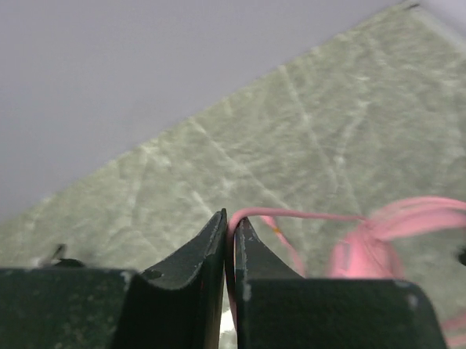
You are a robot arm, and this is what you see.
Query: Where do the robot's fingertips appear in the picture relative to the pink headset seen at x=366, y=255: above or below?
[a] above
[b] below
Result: [a]
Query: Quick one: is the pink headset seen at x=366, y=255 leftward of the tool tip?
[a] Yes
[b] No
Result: [b]
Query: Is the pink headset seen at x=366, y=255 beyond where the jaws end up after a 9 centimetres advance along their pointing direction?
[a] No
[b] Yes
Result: [a]
